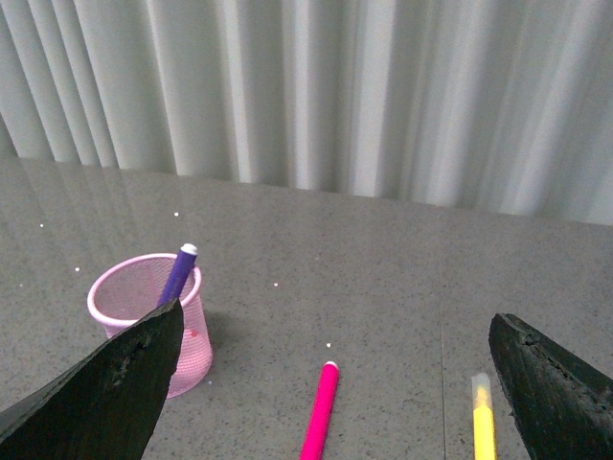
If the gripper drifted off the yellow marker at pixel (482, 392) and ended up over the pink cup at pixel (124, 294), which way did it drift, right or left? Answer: Left.
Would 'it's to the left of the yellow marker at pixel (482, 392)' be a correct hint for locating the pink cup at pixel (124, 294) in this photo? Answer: Yes.
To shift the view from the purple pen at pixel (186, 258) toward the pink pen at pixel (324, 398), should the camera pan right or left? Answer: Right.
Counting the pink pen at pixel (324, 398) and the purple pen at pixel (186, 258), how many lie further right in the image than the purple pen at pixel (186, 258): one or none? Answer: One.
